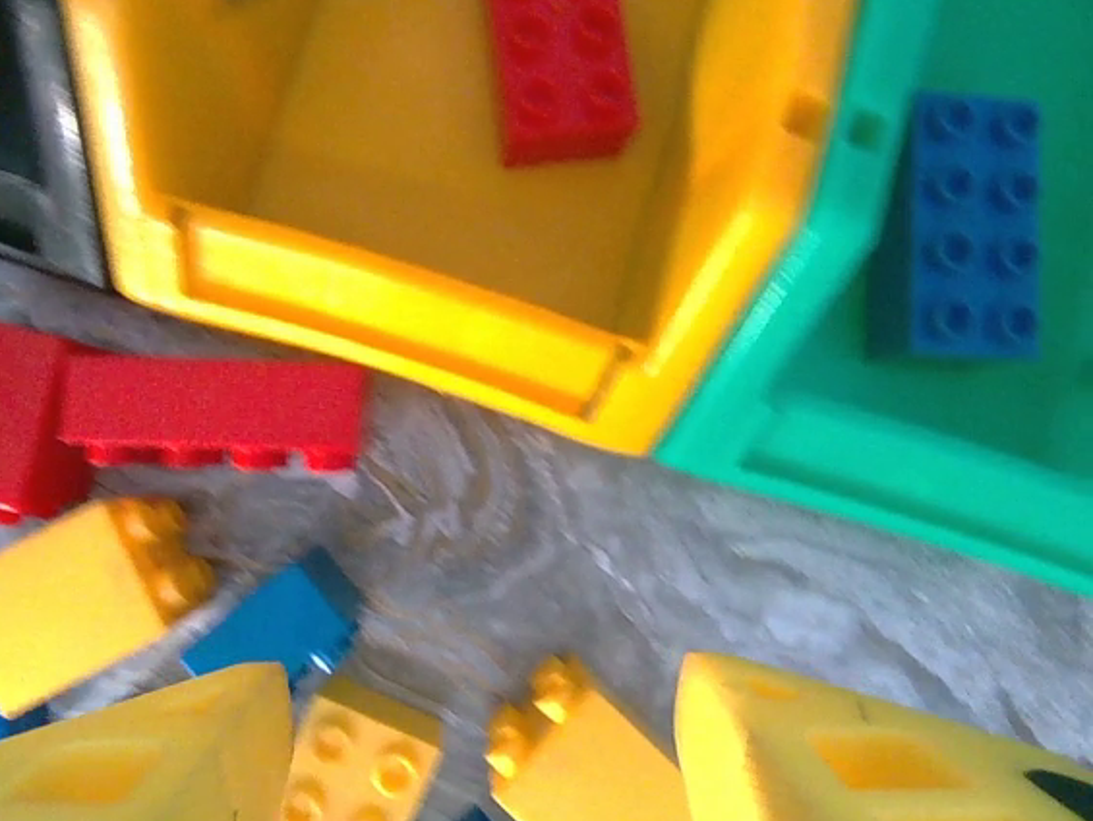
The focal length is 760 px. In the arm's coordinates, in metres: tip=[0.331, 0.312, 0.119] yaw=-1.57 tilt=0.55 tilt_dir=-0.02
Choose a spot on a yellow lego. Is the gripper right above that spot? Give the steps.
Yellow lego: pixel (51, 610)
Going straight down, the gripper lands at: (477, 591)
Error right in the picture ≈ -0.090 m
Error up in the picture ≈ 0.002 m
Picture right, in the arm's axes = (cos(yaw), sin(yaw)) = (cos(-1.57), sin(-1.57)) = (0.001, -1.000)
Picture up, in the arm's axes = (-sin(yaw), cos(yaw)) = (1.000, 0.001)
Move = error right × picture right + error up × picture up = -0.090 × (0.001, -1.000) + 0.002 × (1.000, 0.001) = (0.002, 0.090) m
New position = tip + move = (0.331, 0.312) + (0.002, 0.090) = (0.333, 0.402) m
Distance to move = √(0.002² + 0.090²) = 0.090 m
Lined up (within 0.02 m)? 0.090 ≥ 0.02, so no
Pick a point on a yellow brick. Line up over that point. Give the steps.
Yellow brick: pixel (368, 748)
Going straight down, the gripper lands at: (477, 591)
Error right in the picture ≈ -0.025 m
Error up in the picture ≈ -0.032 m
Picture right, in the arm's axes = (cos(yaw), sin(yaw)) = (cos(-1.57), sin(-1.57)) = (0.001, -1.000)
Picture up, in the arm's axes = (-sin(yaw), cos(yaw)) = (1.000, 0.001)
Move = error right × picture right + error up × picture up = -0.025 × (0.001, -1.000) + (-0.032) × (1.000, 0.001) = (-0.032, 0.025) m
New position = tip + move = (0.331, 0.312) + (-0.032, 0.025) = (0.299, 0.337) m
Distance to move = √((-0.032)² + 0.025²) = 0.041 m
Lined up before the move (within 0.02 m)? 0.041 ≥ 0.02, so no
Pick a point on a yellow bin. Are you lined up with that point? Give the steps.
Yellow bin: pixel (287, 99)
Going straight down, the gripper lands at: (477, 591)
Error right in the picture ≈ -0.046 m
Error up in the picture ≈ 0.125 m
Picture right, in the arm's axes = (cos(yaw), sin(yaw)) = (cos(-1.57), sin(-1.57)) = (0.001, -1.000)
Picture up, in the arm's axes = (-sin(yaw), cos(yaw)) = (1.000, 0.001)
Move = error right × picture right + error up × picture up = -0.046 × (0.001, -1.000) + 0.125 × (1.000, 0.001) = (0.125, 0.046) m
New position = tip + move = (0.331, 0.312) + (0.125, 0.046) = (0.456, 0.358) m
Distance to move = √(0.125² + 0.046²) = 0.133 m
Lined up (within 0.02 m)? 0.133 ≥ 0.02, so no
